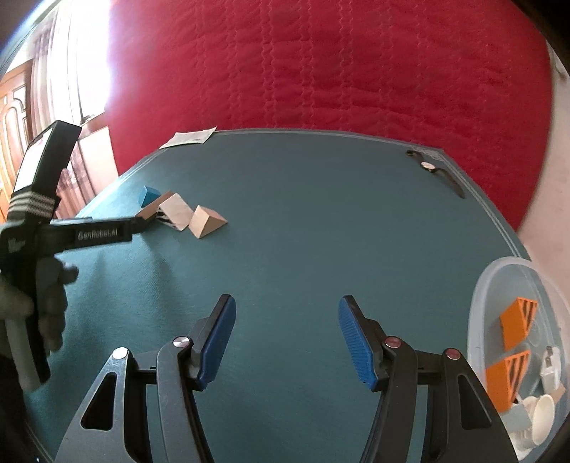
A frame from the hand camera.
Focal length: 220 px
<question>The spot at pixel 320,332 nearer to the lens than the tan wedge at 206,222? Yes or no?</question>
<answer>yes</answer>
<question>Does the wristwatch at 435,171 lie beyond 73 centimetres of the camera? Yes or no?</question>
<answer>no</answer>
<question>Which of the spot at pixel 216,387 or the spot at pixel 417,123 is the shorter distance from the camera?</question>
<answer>the spot at pixel 216,387</answer>
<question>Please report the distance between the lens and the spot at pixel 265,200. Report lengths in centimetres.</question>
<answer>26.8 centimetres.</answer>
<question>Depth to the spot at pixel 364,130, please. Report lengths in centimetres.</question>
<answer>The depth is 49.4 centimetres.</answer>
